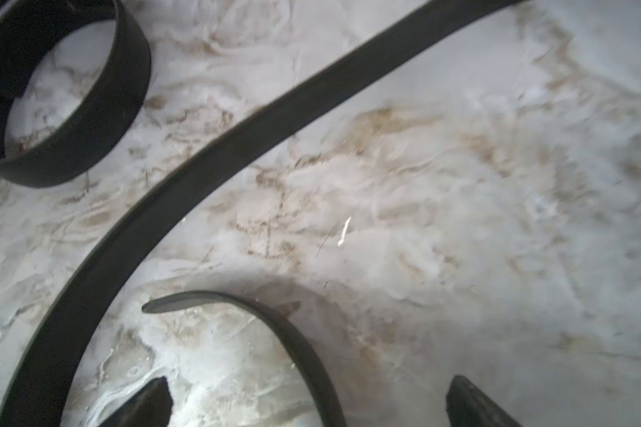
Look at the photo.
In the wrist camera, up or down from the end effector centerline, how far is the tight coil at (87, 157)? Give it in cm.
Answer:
up by 3.9 cm
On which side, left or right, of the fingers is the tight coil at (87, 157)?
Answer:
left
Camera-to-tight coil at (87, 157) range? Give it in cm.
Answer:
around 22.0 cm
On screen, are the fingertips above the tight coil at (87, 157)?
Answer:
no
